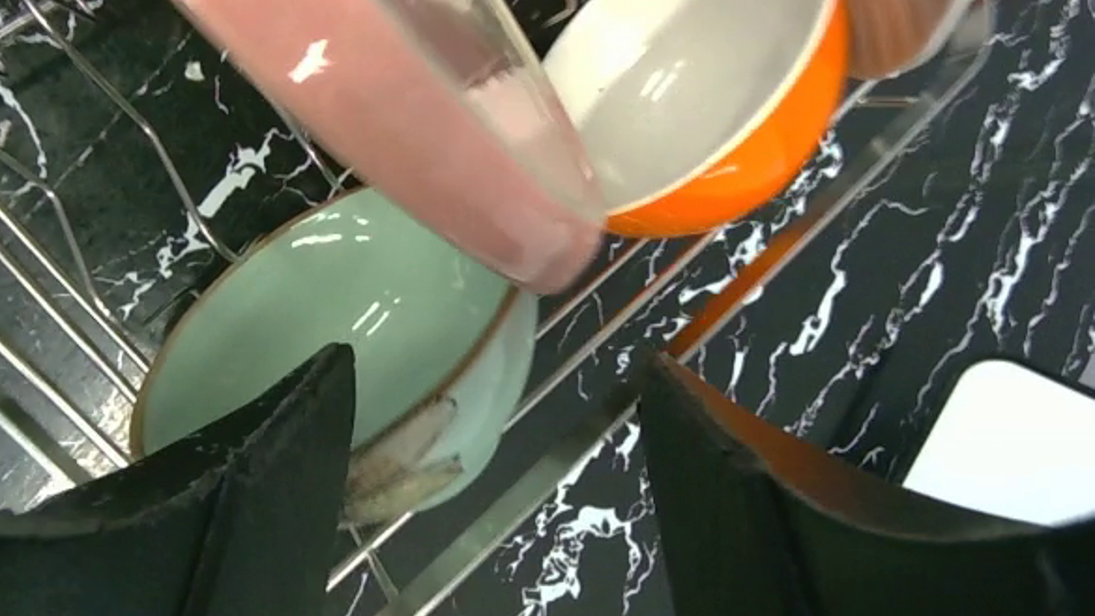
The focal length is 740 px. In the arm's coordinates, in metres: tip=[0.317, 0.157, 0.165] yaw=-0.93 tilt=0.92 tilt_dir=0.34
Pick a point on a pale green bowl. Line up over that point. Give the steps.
Pale green bowl: at (356, 274)
Going straight down, the gripper lands at: (484, 363)
Offset right in the image ≈ -0.011 m
Offset up in the image ≈ 0.019 m
Image right, in the arm's axes = (cos(yaw), sin(yaw)) = (cos(-0.93), sin(-0.93)) = (0.598, -0.802)
Image up, in the arm's axes = (-sin(yaw), cos(yaw)) = (0.802, 0.598)
Move = offset right × image right + offset up × image up = -0.011 × (0.598, -0.802) + 0.019 × (0.802, 0.598) = (0.009, 0.020) m
New position = tip + move = (0.317, 0.157) + (0.009, 0.020) = (0.326, 0.177) m
Length of the move = √(0.009² + 0.020²) = 0.022 m
Lined up already (within 0.02 m)? 0.022 ≥ 0.02, so no
